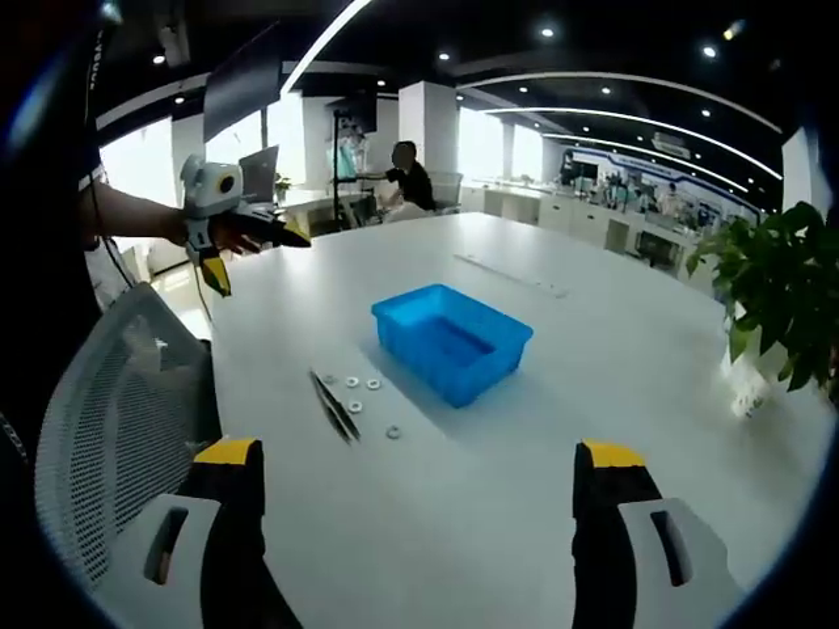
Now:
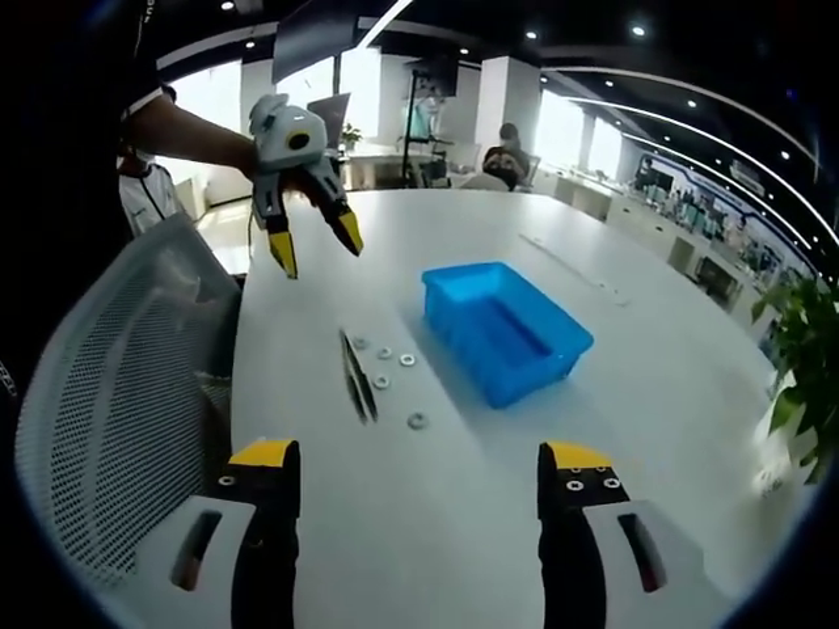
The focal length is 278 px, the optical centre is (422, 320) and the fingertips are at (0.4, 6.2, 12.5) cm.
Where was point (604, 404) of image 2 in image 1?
[558, 384]
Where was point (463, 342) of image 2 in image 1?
[418, 359]
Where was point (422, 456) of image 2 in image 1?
[404, 461]
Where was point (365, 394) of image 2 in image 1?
[345, 420]
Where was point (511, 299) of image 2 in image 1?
[454, 314]
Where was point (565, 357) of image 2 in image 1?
[511, 352]
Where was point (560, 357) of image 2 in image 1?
[506, 353]
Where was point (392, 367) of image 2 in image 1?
[362, 393]
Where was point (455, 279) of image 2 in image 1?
[400, 306]
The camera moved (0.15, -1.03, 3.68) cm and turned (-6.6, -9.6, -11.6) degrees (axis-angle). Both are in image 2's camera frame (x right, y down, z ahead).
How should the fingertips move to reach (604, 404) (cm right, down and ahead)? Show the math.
In image 1: (558, 384)
Lens distortion: too large to triangulate
Estimated depth ≈ 23.9 cm
Right of the camera ≈ 19.3 cm
Down from the camera ≈ 8.9 cm
Offset = (right, down, depth) - fingertips = (19.3, 8.9, 23.9) - (0.4, 6.2, 12.5) = (18.9, 2.7, 11.4) cm
If I closed now, would that point be between the fingertips? no
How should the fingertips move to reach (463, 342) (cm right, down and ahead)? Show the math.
In image 1: (418, 359)
Lens distortion: small
Without the rotation = (418, 359) rotated by (6.6, 9.6, 11.6) degrees = (460, 330)
Shift in y = 330 - 342 = -12 px
Pixels from centre = 330 - 320 = 10 px
Depth = (focal length × move down - pixels from centre × move ahead) / shift = (278 × (-1.03) - 10 × 3.68) / (-12) = (-286.34 - 36.8) / (-12) = -323.14 / (-12) = 26.9 cm
Right of the camera = (x - centre x) × depth / focal length = (463 - 422) × 26.9 / 278 = 4.0 cm
Down from the camera = (y - centre y) × depth / focal length = (342 - 320) × 26.9 / 278 = 2.1 cm
Offset = (right, down, depth) - fingertips = (4.0, 2.1, 26.9) - (0.4, 6.2, 12.5) = (3.6, -4.1, 14.4) cm
If I closed now, would that point be between the fingertips? no
